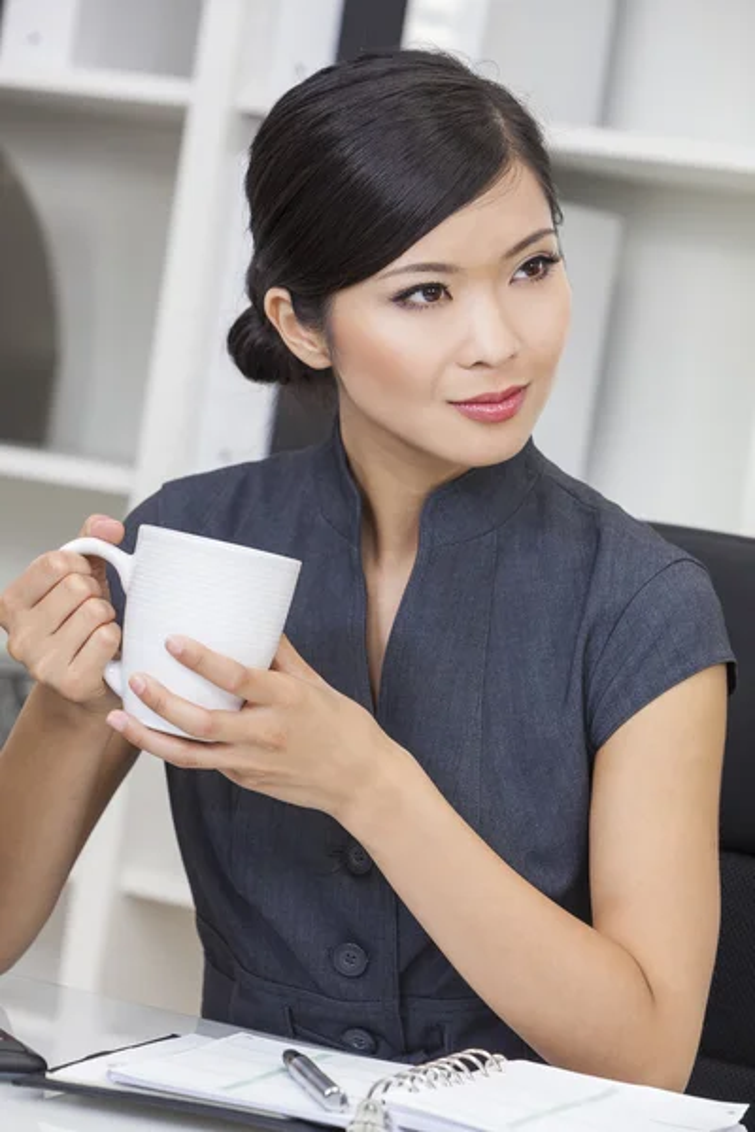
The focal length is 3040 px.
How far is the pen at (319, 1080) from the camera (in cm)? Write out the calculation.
Opposite edges: (283, 1052), (346, 1110)
Real span across the line of sight ≈ 5.1 cm
Span in the image = √((346 - 283)² + (1110 - 1052)²) = 86 px
Depth = focal length × real span / span in the image = 3040 × 5.1 / 86 = 180.3 cm
